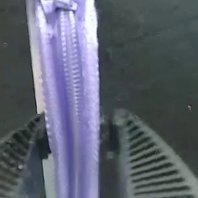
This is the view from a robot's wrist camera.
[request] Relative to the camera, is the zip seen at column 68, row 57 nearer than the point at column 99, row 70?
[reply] Yes
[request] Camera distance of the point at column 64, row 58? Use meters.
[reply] 0.143 meters
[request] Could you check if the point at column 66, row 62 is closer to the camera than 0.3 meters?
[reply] Yes
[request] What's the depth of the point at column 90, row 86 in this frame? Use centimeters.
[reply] 13.9 centimeters
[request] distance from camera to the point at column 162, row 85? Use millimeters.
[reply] 372 millimeters
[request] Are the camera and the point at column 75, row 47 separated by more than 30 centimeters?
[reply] No
